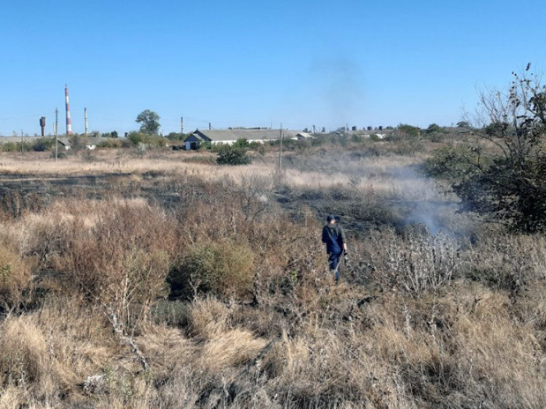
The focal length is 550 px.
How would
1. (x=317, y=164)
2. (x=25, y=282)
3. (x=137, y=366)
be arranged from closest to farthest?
1. (x=137, y=366)
2. (x=25, y=282)
3. (x=317, y=164)

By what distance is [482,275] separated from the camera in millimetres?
7125

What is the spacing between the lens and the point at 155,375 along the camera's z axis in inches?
186

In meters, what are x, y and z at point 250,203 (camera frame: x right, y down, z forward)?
(-0.59, -0.03, 14.19)

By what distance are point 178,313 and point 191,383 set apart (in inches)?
94.8

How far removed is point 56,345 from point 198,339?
1.38m

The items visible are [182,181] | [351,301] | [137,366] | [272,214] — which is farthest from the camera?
[182,181]

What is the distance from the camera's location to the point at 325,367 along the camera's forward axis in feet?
14.5

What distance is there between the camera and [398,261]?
6.38m

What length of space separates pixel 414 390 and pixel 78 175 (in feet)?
100

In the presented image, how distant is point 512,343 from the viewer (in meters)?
4.79

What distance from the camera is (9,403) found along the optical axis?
402cm

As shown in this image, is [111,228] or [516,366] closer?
[516,366]

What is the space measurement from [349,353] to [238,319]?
192 centimetres

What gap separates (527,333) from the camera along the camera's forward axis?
196 inches

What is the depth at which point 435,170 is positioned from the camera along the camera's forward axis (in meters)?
12.1

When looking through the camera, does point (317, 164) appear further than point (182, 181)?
Yes

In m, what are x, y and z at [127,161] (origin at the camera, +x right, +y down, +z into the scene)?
(-10.80, -3.17, 40.79)

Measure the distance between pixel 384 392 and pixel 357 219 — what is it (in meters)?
13.8

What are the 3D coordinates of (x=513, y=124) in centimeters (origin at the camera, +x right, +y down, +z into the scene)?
(449, -149, 1015)

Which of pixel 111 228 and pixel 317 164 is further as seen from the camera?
pixel 317 164

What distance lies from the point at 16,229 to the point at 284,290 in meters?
6.68

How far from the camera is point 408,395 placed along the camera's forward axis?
413 centimetres
